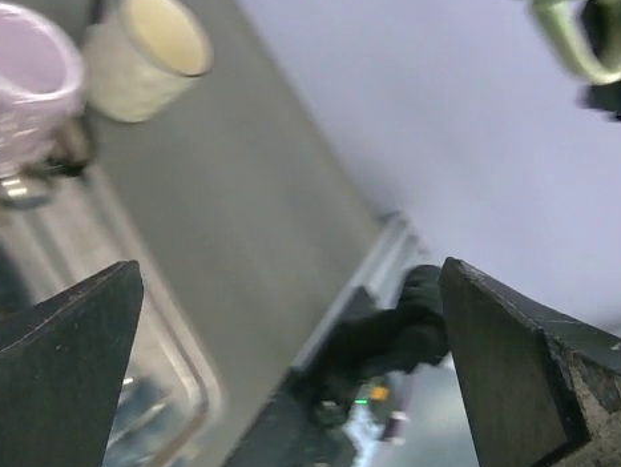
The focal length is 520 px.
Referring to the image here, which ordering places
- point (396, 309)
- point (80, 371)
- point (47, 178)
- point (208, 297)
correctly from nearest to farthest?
point (80, 371) → point (47, 178) → point (208, 297) → point (396, 309)

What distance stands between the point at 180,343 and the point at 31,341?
0.336 meters

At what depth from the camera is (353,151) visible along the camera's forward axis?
80.9 cm

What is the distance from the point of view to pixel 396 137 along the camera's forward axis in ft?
2.543

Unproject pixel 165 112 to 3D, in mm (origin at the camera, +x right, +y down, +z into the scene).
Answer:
(-145, -121, 507)

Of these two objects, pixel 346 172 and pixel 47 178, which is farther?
pixel 346 172

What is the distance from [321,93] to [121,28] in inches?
17.05

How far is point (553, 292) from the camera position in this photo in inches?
31.53

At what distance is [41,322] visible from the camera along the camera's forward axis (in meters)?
0.096

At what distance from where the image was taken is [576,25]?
0.229 meters

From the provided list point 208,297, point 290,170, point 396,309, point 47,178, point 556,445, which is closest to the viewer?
point 556,445

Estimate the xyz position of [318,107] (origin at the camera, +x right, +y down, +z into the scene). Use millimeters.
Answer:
(12, -192, 784)

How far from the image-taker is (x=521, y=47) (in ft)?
2.168

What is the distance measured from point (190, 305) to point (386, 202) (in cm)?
46.2

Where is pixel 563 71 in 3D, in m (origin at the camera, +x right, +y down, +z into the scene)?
(0.319, -0.205, 0.659)

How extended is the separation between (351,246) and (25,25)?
18.11 inches

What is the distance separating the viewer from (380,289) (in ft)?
2.265

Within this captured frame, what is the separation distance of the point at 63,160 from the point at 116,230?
67mm

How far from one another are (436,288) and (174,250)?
24.2cm

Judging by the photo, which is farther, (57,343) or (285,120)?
(285,120)

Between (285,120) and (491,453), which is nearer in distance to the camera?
(491,453)

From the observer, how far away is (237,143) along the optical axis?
578 mm

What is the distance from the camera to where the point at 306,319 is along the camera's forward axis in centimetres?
55.2
